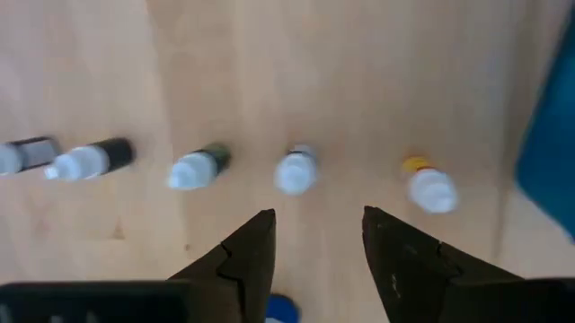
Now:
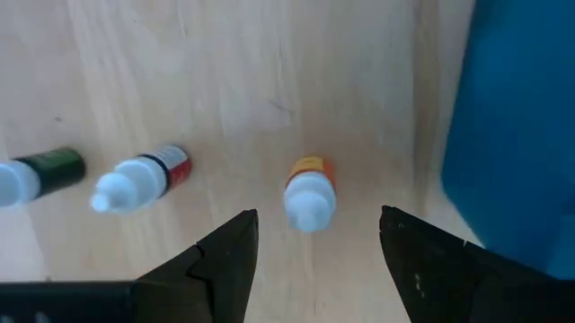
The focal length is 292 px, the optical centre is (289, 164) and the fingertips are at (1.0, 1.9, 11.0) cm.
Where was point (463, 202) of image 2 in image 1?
[540, 194]
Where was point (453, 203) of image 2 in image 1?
[529, 195]
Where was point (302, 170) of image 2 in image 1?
[420, 168]
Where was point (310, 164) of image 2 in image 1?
[422, 163]
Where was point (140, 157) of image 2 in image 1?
[295, 151]
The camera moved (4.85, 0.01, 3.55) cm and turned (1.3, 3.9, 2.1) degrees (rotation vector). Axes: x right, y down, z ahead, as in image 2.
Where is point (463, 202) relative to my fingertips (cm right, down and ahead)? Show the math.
Same point in image 1: (540, 194)
Lens distortion: too large to triangulate
Depth by eye ≈ 10.9 cm
Right of the camera = (x - centre x) · depth / focal length = (463 - 289) · 10.9 / 292 = 6.5 cm
Down from the camera = (y - centre y) · depth / focal length = (202 - 164) · 10.9 / 292 = 1.4 cm
From the fingertips = (right, down, depth) - fingertips = (6.5, 1.4, 10.9) - (1.0, 1.9, 11.0) = (5.5, -0.5, -0.1) cm
Between the fingers? no
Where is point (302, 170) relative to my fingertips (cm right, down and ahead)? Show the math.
Same point in image 1: (420, 168)
Lens distortion: small
Corrected for the turn = (420, 168) rotated by (-1.3, -3.9, -2.1) degrees = (397, 170)
Shift in x = 397 - 302 = 95 px
Pixels from centre = 397 - 289 = 108 px
Depth = (focal length · move right - pixels from centre · move ahead) / shift = (292 · 4.85 - 108 · 3.55) / 95 = (1416.2 - 383.4) / 95 = 1032.8 / 95 = 10.9 cm
Right of the camera = (x - centre x) · depth / focal length = (302 - 289) · 10.9 / 292 = 0.5 cm
Down from the camera = (y - centre y) · depth / focal length = (170 - 164) · 10.9 / 292 = 0.2 cm
From the fingertips = (right, down, depth) - fingertips = (0.5, 0.2, 10.9) - (1.0, 1.9, 11.0) = (-0.5, -1.7, -0.1) cm
Between the fingers? maybe
